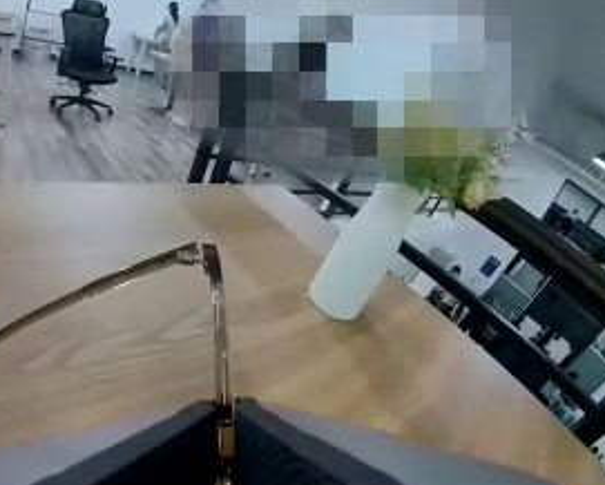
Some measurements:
Compare the depth of pixel (202, 421) and pixel (70, 276). Which is farther?
=> Pixel (70, 276), by depth.
Need depth of pixel (447, 445) from the camera.
=> The camera is 40.6 cm from pixel (447, 445).
Distance of pixel (208, 220) from the lens?
=> It's roughly 61.1 cm from the lens.
Pixel (447, 445) from pixel (208, 220), distance?
=> About 52.4 cm, straight-line.
Please compare pixel (496, 378) and pixel (298, 436) and say which is nearer to the camera.
=> Pixel (298, 436).
